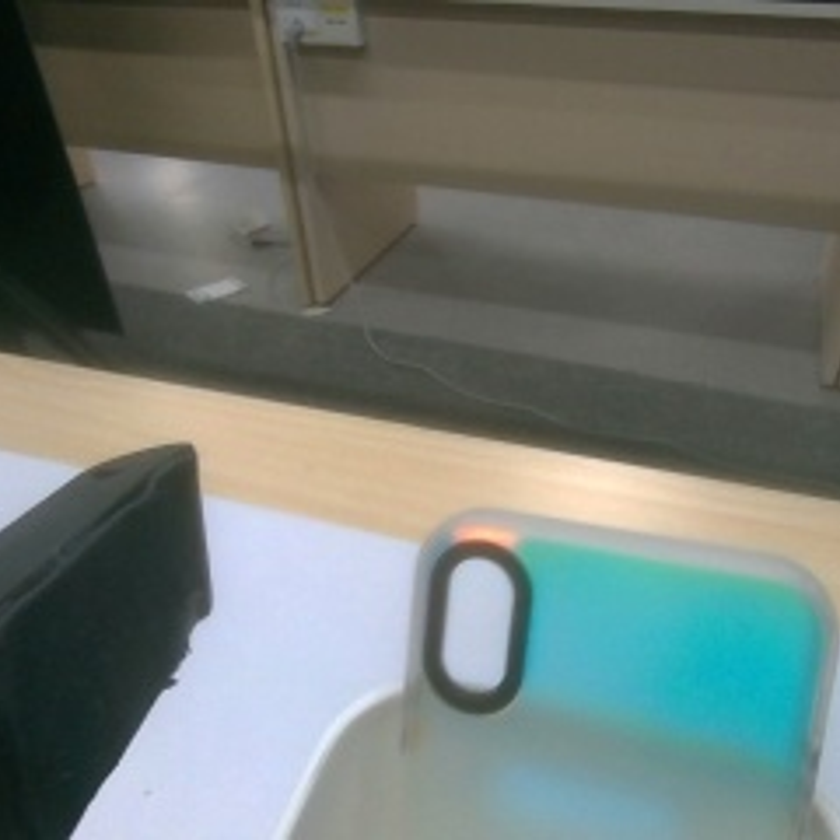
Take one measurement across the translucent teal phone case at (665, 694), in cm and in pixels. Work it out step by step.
Real size ≈ 7.4 cm
Opposite edges: (412, 669), (823, 710)
Size in pixels = sqrt((823 - 412)^2 + (710 - 669)^2) = 413 px
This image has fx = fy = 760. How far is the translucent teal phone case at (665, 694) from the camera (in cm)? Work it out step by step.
Depth = focal length * real size / size in pixels = 760 * 7.4 / 413 = 13.6 cm
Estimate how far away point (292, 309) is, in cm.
182.9
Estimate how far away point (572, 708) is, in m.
0.140
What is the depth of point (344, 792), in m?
0.148
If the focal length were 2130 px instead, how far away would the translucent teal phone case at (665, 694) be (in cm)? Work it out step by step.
Depth = focal length * real size / size in pixels = 2130 * 7.4 / 413 = 38.2 cm
